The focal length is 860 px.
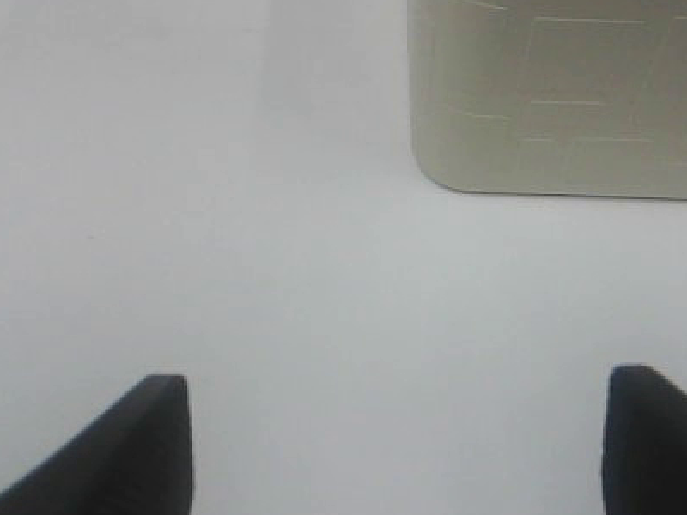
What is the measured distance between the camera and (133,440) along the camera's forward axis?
98 mm

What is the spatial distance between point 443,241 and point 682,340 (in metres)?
0.13

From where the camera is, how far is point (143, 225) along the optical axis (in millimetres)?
447

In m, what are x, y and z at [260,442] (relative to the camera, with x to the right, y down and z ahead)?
(-0.036, 0.080, 0.381)

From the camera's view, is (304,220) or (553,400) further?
(304,220)

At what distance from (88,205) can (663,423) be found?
15.60 inches

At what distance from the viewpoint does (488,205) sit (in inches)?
18.14

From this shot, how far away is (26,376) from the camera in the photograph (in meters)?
0.40

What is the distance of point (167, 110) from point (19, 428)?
0.644 feet

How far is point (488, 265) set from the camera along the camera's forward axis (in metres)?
0.44

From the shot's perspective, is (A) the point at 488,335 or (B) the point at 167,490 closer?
(B) the point at 167,490

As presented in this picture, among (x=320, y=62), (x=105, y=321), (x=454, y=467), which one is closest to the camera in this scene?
(x=454, y=467)

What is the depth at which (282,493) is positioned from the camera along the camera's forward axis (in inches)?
14.46

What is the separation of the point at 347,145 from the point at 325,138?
1.3 centimetres

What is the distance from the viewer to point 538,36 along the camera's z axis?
1.178 ft

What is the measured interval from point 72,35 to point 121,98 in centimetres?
6.6

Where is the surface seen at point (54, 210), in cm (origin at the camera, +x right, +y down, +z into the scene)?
(-14.8, -2.5, 45.2)

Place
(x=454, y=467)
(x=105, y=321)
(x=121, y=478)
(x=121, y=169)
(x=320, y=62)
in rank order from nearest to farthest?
(x=121, y=478), (x=454, y=467), (x=105, y=321), (x=121, y=169), (x=320, y=62)

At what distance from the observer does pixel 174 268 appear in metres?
0.43

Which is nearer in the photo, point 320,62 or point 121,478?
point 121,478

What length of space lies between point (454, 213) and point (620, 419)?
347 mm

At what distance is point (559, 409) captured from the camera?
391 mm

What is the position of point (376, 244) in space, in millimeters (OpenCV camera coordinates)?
(17, -7, 443)
